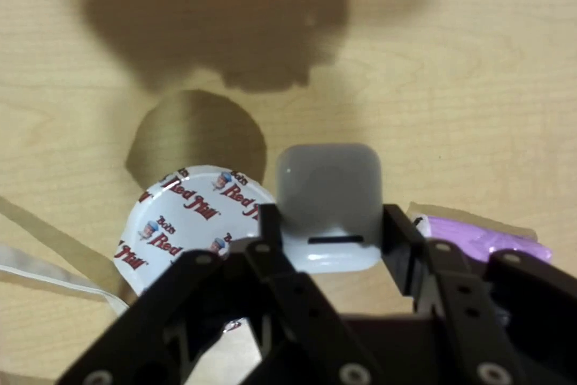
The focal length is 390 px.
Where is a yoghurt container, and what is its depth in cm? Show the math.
Location: (195, 212)
Edge pixels: (115, 252), (260, 185)
Size in the image = sqrt((260 - 115)^2 + (252 - 185)^2) = 160 px
Actual size: about 9.3 cm
Depth = focal length * actual size / size in the image = 390 * 9.3 / 160 = 22.7 cm
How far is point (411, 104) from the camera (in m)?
0.317
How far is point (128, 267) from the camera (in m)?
0.231
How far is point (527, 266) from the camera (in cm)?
11.4
